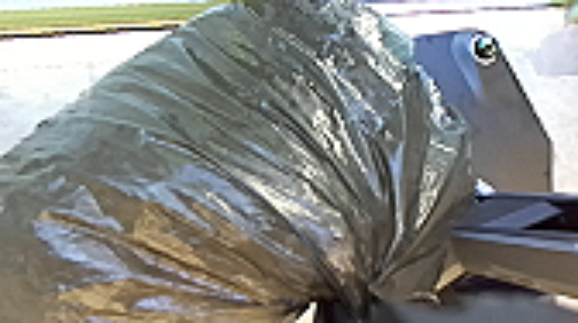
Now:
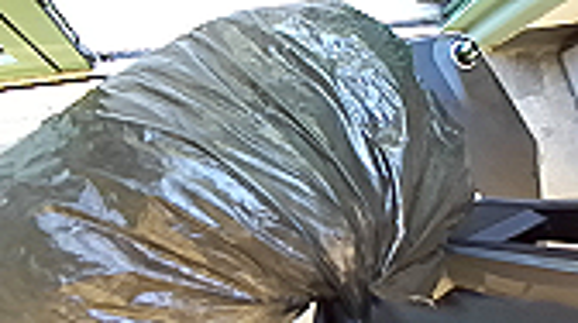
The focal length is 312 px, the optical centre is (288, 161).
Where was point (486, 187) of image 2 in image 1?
[497, 181]
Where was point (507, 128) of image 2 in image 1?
[522, 127]
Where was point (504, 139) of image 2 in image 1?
[518, 137]
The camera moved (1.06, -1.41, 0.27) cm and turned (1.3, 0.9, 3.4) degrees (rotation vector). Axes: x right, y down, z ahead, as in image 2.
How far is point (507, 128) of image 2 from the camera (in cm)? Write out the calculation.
Match in image 1: (522, 127)
Lens distortion: small
With the camera's turn undone = (522, 127) rotated by (-1.3, -0.9, -3.4) degrees = (512, 121)
Shift in y = 121 - 128 = -7 px, too small to triangulate
Depth ≈ 56.3 cm
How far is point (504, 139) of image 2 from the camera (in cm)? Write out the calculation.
Match in image 1: (518, 137)
Lens distortion: small
With the camera's turn undone = (518, 137) rotated by (-1.3, -0.9, -3.4) degrees = (508, 131)
Shift in y = 131 - 139 = -8 px, too small to triangulate
Depth ≈ 55.5 cm
